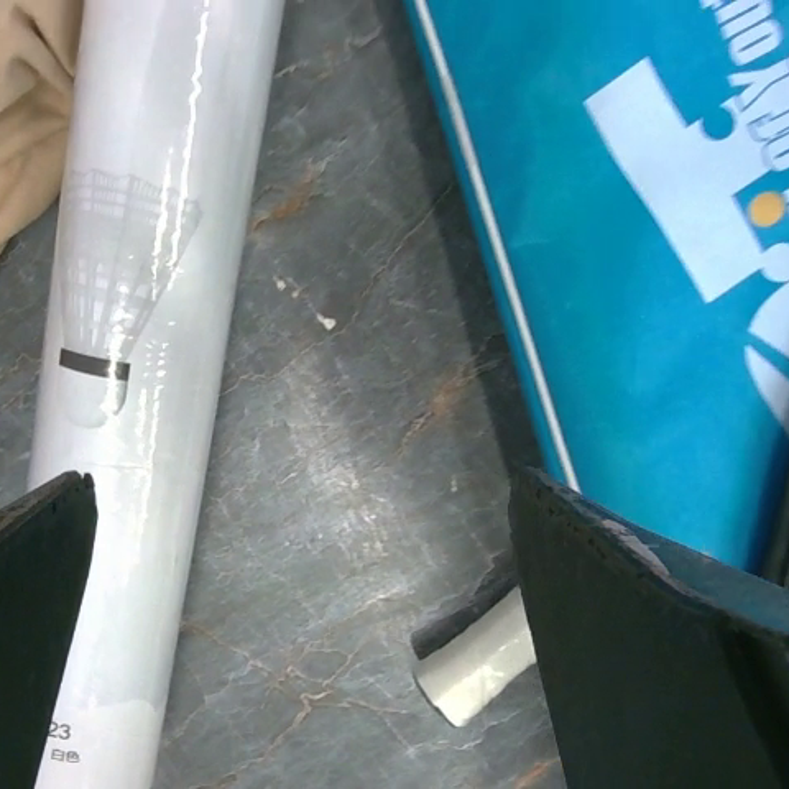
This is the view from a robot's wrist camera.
Q: gripper has to go left to reach the blue cover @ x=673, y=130? Yes or no?
A: No.
Q: depth of the white tube @ x=173, y=74
A: 22.0 centimetres.
Q: Left of the end effector or right of it, where's the white tube @ x=173, y=74?
A: Left.
Q: Would a 6 centimetres advance of the TCP along its approach vector fall short of the blue cover? Yes or no?
A: Yes.
